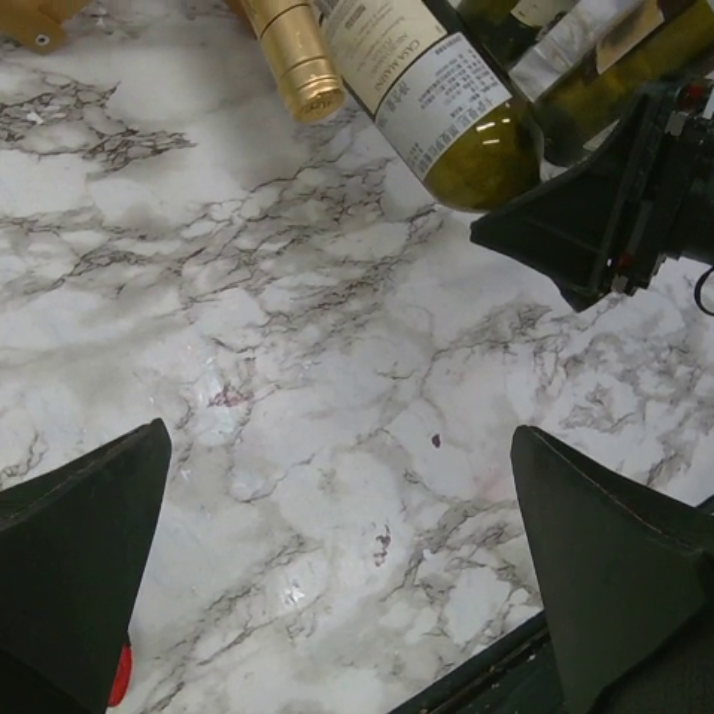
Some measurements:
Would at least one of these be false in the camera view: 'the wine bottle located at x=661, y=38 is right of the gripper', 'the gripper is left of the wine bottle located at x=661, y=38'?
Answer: No.
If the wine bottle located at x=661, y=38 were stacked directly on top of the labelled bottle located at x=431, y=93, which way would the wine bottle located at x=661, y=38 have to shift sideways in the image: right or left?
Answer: Left.
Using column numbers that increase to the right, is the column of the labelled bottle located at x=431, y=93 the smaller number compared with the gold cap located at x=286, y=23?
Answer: No.
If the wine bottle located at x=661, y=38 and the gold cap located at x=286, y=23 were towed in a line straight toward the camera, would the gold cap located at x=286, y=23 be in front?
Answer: Yes.
